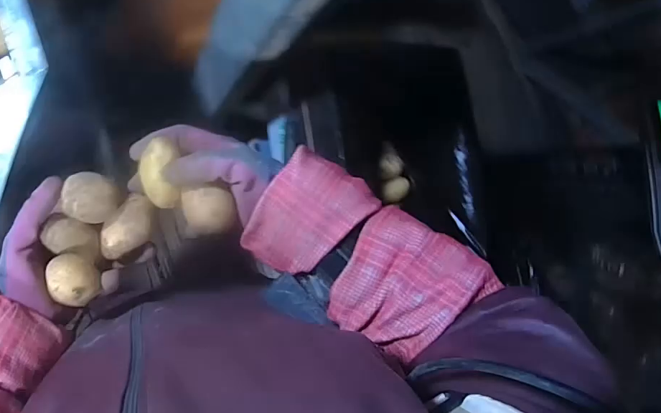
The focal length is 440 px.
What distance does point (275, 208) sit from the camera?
0.35m

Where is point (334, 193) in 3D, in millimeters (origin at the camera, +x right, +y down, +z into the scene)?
(3, -10, 344)

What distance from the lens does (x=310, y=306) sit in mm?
350

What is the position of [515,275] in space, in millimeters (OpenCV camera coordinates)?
(422, 137, 916)

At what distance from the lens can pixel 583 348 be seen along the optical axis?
22.7 cm

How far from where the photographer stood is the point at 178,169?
33.3 centimetres

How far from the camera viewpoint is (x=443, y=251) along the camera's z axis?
34.2 centimetres

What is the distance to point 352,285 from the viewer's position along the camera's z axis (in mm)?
334

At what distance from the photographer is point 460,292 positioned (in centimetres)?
31.4

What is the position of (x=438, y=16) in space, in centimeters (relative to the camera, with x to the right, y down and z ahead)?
(45.1, -71.2, 154.8)

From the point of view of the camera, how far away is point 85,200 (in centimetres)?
30.3

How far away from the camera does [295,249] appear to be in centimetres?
34.6
